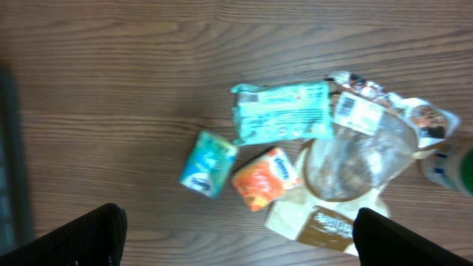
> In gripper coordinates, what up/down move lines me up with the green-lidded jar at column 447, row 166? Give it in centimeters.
8.0 centimeters down
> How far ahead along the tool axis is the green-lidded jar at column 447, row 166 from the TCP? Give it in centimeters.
roughly 15.6 centimeters
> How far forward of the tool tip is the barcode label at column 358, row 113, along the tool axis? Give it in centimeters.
roughly 19.2 centimeters
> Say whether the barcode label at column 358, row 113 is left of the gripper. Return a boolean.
false
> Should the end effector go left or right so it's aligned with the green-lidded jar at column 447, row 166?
right
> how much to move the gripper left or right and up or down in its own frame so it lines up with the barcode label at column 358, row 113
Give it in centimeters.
14.3 centimeters right and 3.0 centimeters down
